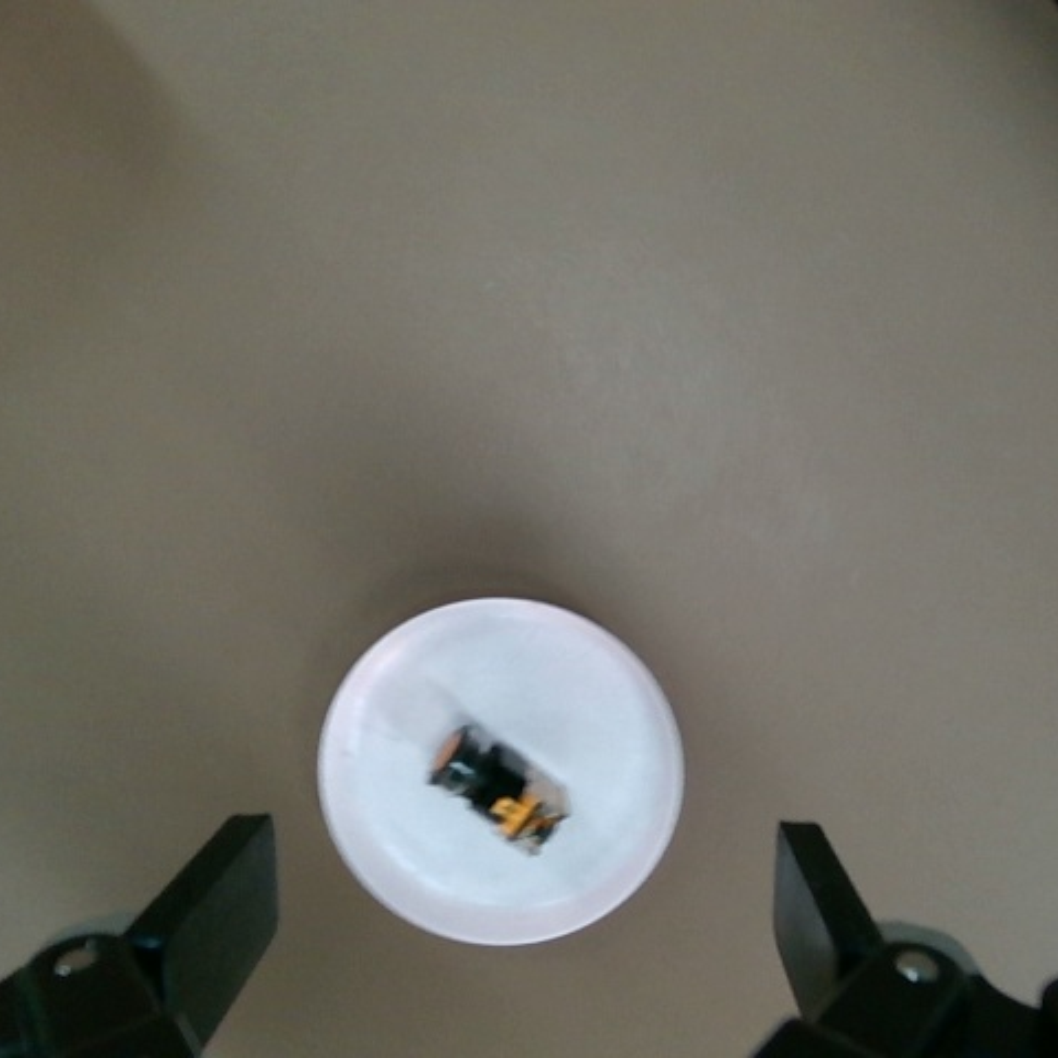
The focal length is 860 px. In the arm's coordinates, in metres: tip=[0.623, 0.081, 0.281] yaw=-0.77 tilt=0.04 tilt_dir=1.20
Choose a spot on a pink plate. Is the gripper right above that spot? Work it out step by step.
Pink plate: pixel (391, 823)
Going straight down, the gripper lands at: (572, 610)
Gap right in the picture: about -0.098 m
Gap up in the picture: about -0.117 m
Picture right, in the arm's axes = (cos(yaw), sin(yaw)) = (cos(-0.77), sin(-0.77)) = (0.718, -0.696)
Picture up, in the arm's axes = (-sin(yaw), cos(yaw)) = (0.696, 0.718)
Move = gap right * picture right + gap up * picture up = -0.098 * (0.718, -0.696) + (-0.117) * (0.696, 0.718) = (-0.152, -0.016) m
Target = tip + move = (0.623, 0.081) + (-0.152, -0.016) = (0.471, 0.065) m
Length of the move = sqrt((-0.152)^2 + (-0.016)^2) = 0.153 m
Lined up (within 0.02 m)? 0.153 >= 0.02, so no
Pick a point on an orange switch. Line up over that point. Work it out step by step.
Orange switch: pixel (499, 785)
Going straight down, the gripper lands at: (572, 610)
Gap right in the picture: about -0.036 m
Gap up in the picture: about -0.085 m
Picture right, in the arm's axes = (cos(yaw), sin(yaw)) = (cos(-0.77), sin(-0.77)) = (0.718, -0.696)
Picture up, in the arm's axes = (-sin(yaw), cos(yaw)) = (0.696, 0.718)
Move = gap right * picture right + gap up * picture up = -0.036 * (0.718, -0.696) + (-0.085) * (0.696, 0.718) = (-0.085, -0.036) m
Target = tip + move = (0.623, 0.081) + (-0.085, -0.036) = (0.538, 0.045) m
Length of the move = sqrt((-0.085)^2 + (-0.036)^2) = 0.092 m
Lined up before the move (within 0.02 m)? 0.092 >= 0.02, so no
